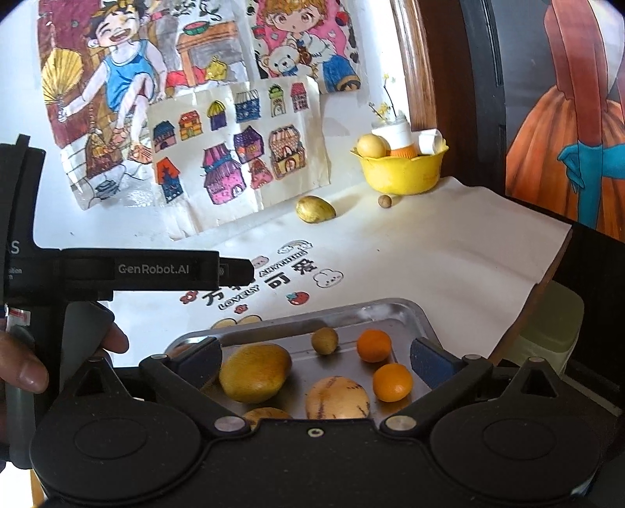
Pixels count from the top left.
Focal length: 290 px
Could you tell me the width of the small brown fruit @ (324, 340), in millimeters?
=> 28 mm
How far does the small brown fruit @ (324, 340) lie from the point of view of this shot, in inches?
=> 11.4 in
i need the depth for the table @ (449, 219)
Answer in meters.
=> 0.484 m
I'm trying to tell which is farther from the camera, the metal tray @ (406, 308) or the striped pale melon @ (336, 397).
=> the metal tray
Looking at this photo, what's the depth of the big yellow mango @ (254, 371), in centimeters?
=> 24.2 cm
